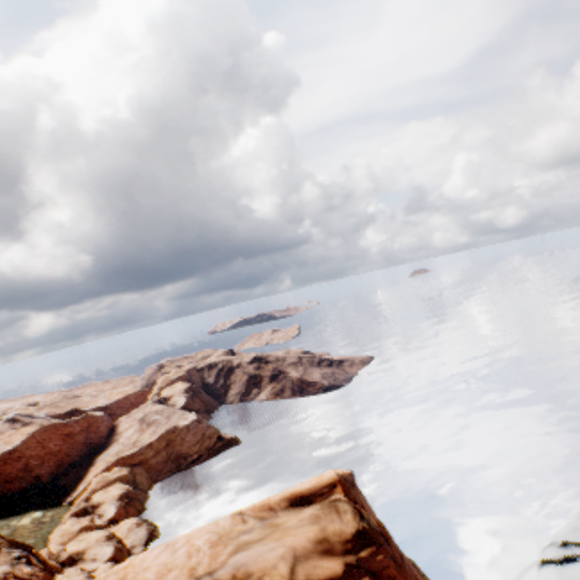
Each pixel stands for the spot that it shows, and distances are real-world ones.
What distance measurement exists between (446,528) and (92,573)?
121 feet

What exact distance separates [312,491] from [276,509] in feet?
5.54

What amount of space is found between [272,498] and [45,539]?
61.1m

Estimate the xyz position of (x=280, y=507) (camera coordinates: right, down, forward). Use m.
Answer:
(-0.34, 8.31, 20.66)

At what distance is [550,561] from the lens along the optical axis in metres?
41.8

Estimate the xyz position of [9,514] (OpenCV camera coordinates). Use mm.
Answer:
(-38038, 31606, 79363)

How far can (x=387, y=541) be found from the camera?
19.3m

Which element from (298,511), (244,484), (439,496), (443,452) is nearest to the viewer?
(298,511)

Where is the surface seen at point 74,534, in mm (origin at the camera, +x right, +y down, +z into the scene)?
(-24977, 29151, 66436)

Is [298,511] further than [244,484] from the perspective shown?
No

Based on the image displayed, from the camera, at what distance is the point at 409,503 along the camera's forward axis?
191 ft

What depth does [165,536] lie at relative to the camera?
6675 centimetres

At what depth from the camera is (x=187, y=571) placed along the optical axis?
17626 mm

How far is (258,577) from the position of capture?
16494mm

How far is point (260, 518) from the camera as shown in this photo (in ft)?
66.0

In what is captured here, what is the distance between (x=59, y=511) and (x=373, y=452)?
44316mm

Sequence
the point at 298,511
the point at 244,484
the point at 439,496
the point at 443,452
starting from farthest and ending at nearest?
the point at 244,484
the point at 443,452
the point at 439,496
the point at 298,511

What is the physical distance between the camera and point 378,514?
57.6 metres

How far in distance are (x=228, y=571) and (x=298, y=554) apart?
2276 mm

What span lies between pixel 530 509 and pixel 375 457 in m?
26.5

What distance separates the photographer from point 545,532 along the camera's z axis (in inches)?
1806

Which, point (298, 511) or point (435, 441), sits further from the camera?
point (435, 441)
